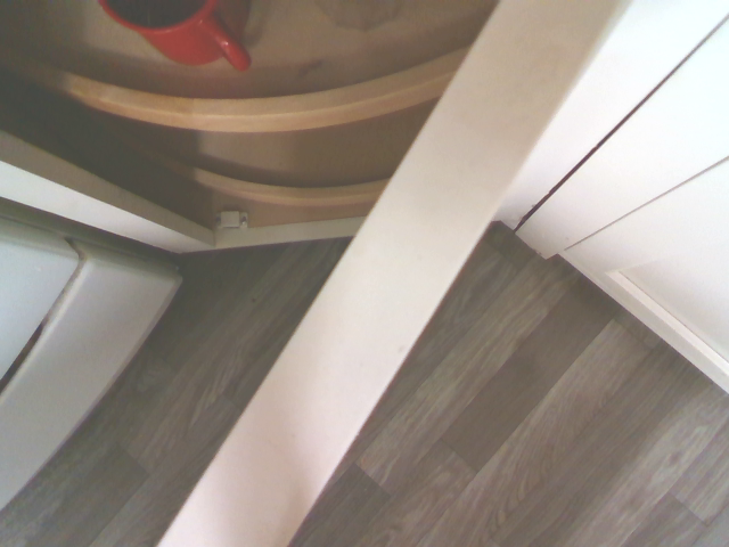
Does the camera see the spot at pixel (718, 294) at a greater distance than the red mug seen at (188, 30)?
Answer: yes
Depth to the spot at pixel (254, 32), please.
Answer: Maybe 51.2 cm.
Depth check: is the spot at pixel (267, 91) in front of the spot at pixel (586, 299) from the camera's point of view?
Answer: yes
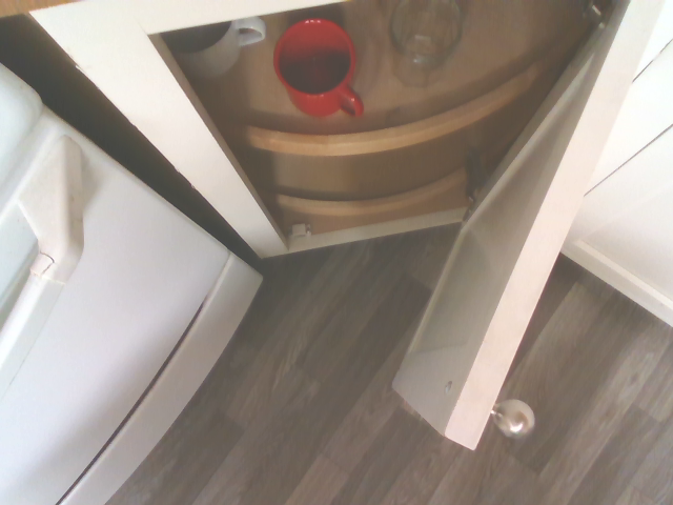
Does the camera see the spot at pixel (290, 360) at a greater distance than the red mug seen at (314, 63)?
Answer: yes
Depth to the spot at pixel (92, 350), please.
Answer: Maybe 64.2 cm.
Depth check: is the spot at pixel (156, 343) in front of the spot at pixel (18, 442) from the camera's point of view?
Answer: no
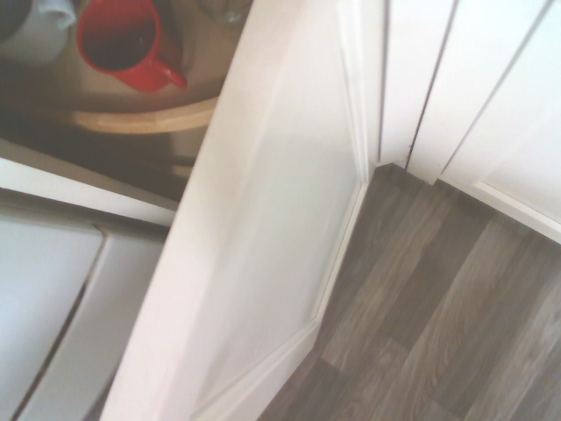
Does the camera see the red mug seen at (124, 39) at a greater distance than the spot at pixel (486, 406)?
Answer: no
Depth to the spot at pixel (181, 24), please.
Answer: Maybe 59.5 cm.
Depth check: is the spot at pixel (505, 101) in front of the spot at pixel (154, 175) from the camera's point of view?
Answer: yes
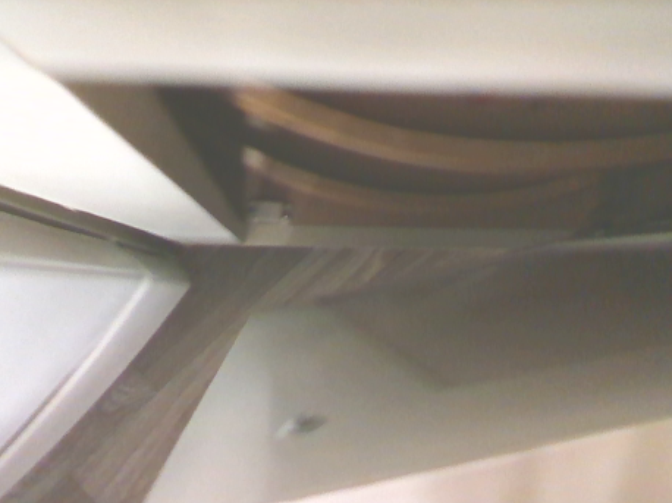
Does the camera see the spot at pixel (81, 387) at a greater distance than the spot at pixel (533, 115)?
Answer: yes
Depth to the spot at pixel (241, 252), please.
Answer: Maybe 93.4 cm.
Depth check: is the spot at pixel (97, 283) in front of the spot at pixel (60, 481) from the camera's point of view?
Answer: yes
